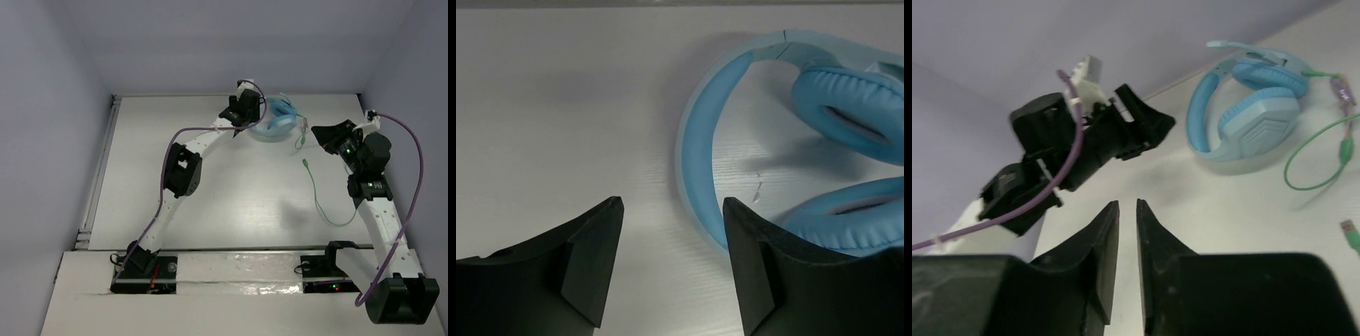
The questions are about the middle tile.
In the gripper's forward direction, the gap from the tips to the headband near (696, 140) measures 0.06 m.
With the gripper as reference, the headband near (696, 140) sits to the right.
